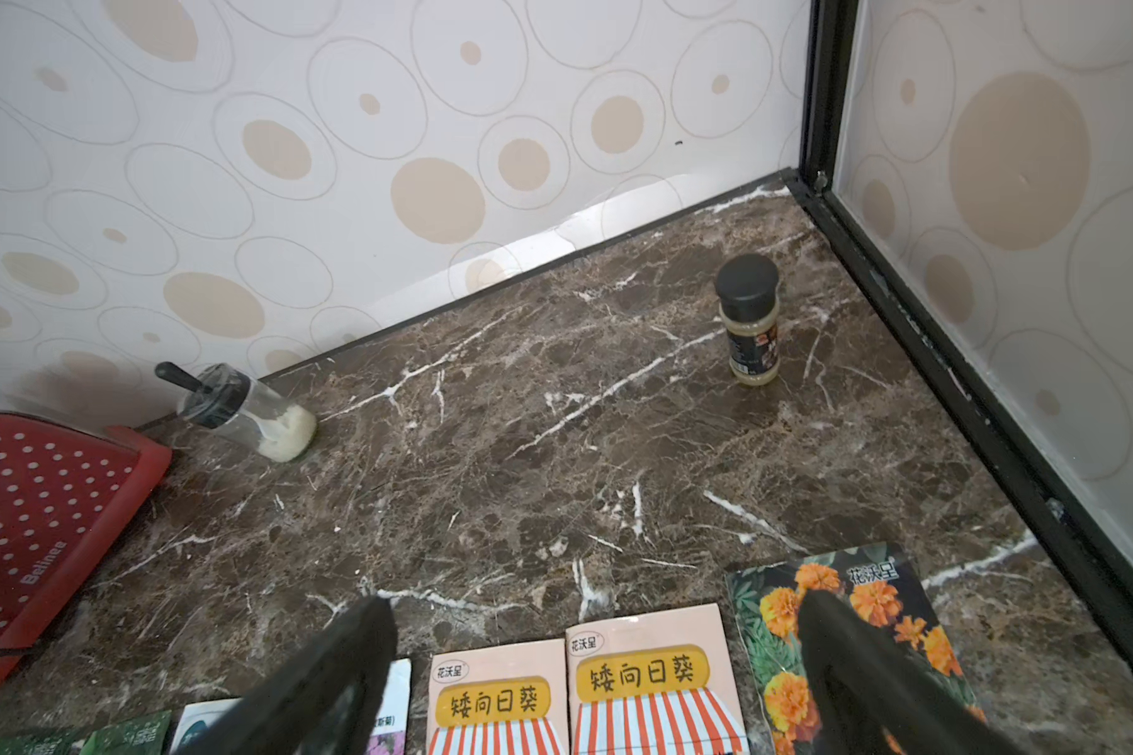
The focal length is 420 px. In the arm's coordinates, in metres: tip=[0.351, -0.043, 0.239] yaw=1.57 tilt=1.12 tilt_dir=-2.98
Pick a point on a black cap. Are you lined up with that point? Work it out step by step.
Black cap: at (748, 281)
Where the gripper would land if lowered straight down: (707, 674)
Gap right in the picture ≈ 0.067 m
Gap up in the picture ≈ 0.200 m
Picture right, in the arm's axes = (cos(yaw), sin(yaw)) = (cos(1.57), sin(1.57)) = (0.001, 1.000)
Picture up, in the arm's axes = (-sin(yaw), cos(yaw)) = (-1.000, 0.001)
Move = gap right × picture right + gap up × picture up = 0.067 × (0.001, 1.000) + 0.200 × (-1.000, 0.001) = (-0.200, 0.067) m
Goal = tip + move = (0.351, -0.043) + (-0.200, 0.067) = (0.151, 0.024) m
Length of the move = √((-0.200)² + 0.067²) = 0.211 m
Lined up (within 0.02 m)? 0.211 ≥ 0.02, so no
